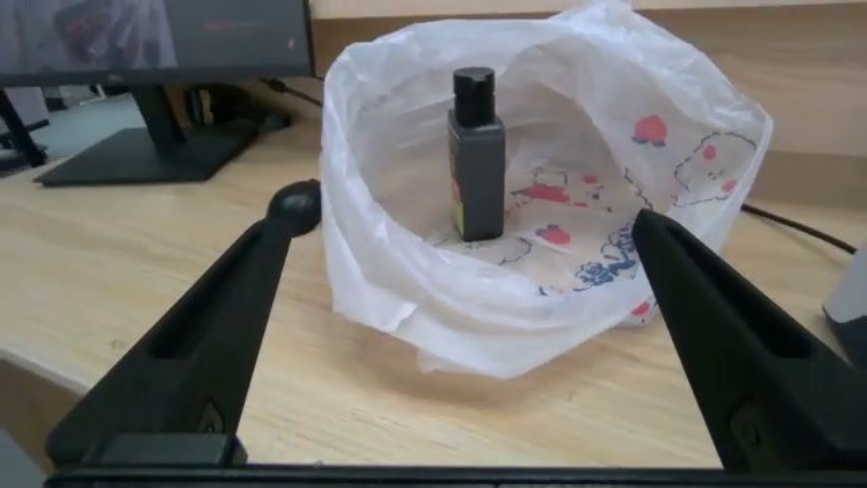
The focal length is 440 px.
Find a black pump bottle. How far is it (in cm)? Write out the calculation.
Pixel: (476, 156)
Edge pixels: (473, 68), (482, 239)
Apparent size = sqrt((482 - 473)^2 + (239 - 68)^2) = 171 px
Actual size ≈ 13.8 cm
Depth = focal length * actual size / apparent size = 440 * 13.8 / 171 = 35.5 cm
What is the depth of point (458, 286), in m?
0.285
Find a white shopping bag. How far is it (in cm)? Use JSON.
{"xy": [542, 292], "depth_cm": 30.6}
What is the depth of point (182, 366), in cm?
7.3
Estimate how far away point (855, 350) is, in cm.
26.0
